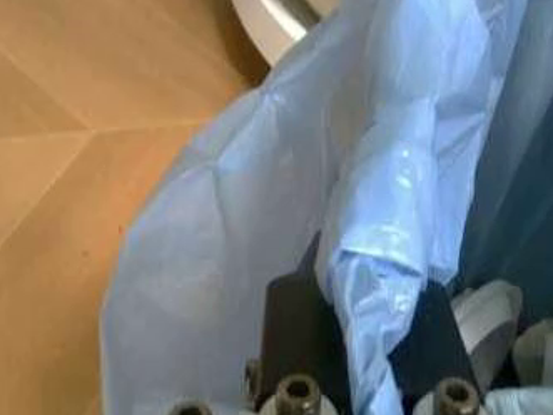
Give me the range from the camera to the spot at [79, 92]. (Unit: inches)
approx. 22.2 in
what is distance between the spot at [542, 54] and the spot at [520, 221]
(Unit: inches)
approx. 2.2 in
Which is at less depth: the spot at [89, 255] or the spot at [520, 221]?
the spot at [520, 221]
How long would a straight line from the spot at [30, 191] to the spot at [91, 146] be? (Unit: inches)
approx. 2.5 in
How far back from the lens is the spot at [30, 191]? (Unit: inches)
approx. 20.0 in
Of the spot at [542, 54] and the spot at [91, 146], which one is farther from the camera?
the spot at [91, 146]
